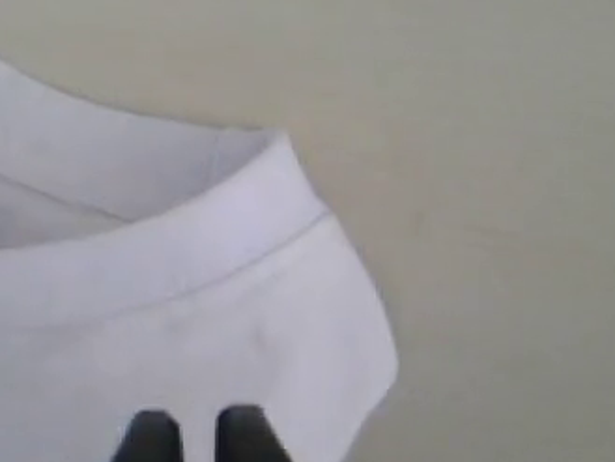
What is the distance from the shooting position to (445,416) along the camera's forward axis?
180mm

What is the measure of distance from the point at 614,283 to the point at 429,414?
0.041 meters

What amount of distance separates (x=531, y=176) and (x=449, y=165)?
0.015m

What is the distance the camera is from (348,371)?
18.4 cm

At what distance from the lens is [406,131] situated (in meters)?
0.185

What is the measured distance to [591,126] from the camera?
0.174 metres

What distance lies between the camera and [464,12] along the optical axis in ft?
0.599

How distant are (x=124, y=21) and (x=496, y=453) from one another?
0.122 meters

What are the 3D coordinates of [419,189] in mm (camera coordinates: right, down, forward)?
(22, -8, 184)

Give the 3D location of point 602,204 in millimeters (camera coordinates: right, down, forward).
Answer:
(52, -5, 173)

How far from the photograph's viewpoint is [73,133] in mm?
212

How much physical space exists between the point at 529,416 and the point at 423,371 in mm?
20

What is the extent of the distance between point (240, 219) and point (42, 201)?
60mm

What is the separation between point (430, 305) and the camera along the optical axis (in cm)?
18.2

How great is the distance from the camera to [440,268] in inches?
7.17

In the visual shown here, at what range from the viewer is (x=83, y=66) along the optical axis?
213 millimetres

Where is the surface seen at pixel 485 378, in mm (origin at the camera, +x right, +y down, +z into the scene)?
(33, 28, 178)

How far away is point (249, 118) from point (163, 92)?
22 millimetres
